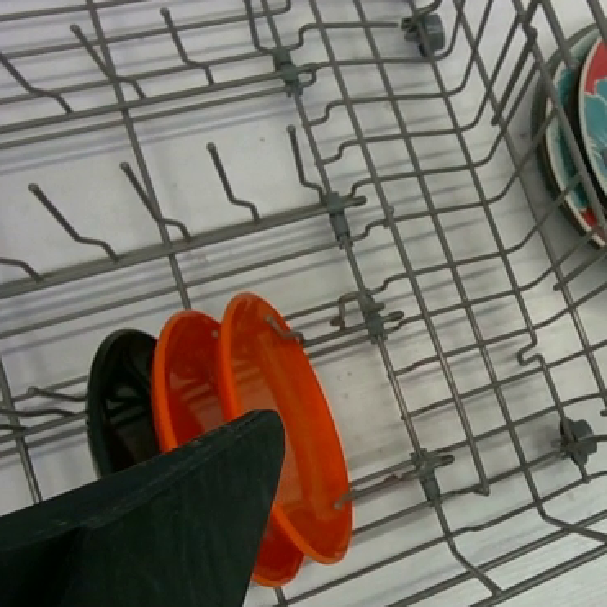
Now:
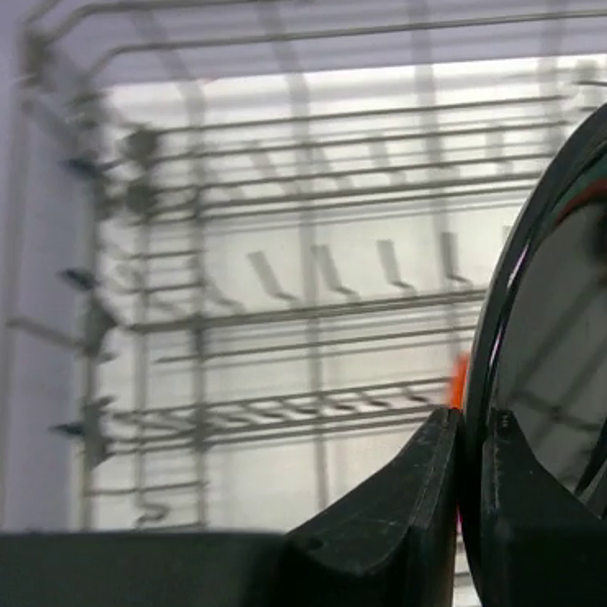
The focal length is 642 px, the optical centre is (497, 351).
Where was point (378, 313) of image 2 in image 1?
[78, 282]
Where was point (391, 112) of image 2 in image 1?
[47, 13]
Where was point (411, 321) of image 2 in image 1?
[132, 285]
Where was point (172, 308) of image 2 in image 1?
out of view
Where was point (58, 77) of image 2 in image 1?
out of view
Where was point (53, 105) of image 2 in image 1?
out of view
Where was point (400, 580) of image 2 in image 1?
on the gripper
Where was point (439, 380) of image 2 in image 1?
hidden
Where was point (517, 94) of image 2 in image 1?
out of view
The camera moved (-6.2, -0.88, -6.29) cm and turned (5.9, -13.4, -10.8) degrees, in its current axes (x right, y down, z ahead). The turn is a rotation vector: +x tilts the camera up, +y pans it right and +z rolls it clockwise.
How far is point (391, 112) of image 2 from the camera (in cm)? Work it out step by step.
Match in image 1: (47, 13)
Lens distortion: too large to triangulate
Estimated depth ≈ 57.0 cm
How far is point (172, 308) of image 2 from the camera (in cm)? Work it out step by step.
Match in image 1: out of view, so can't triangulate
Estimated depth ≈ 51.7 cm
